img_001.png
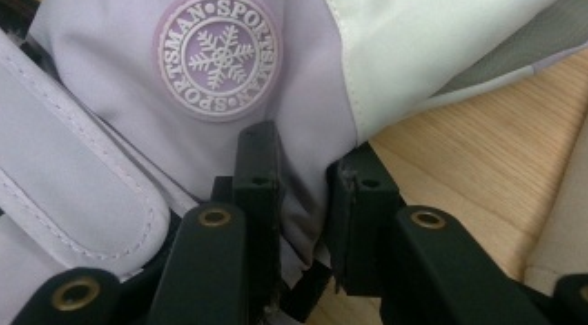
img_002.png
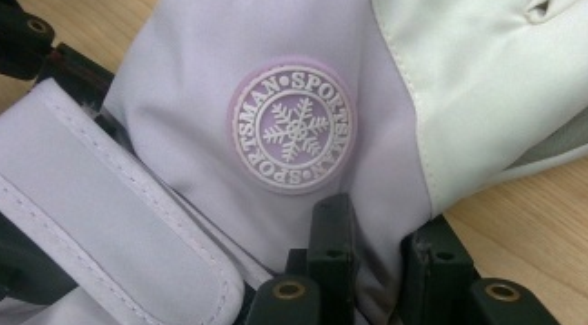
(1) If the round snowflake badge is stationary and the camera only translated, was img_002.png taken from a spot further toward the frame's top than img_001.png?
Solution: yes
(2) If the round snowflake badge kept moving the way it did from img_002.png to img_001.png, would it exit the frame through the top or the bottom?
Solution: the top
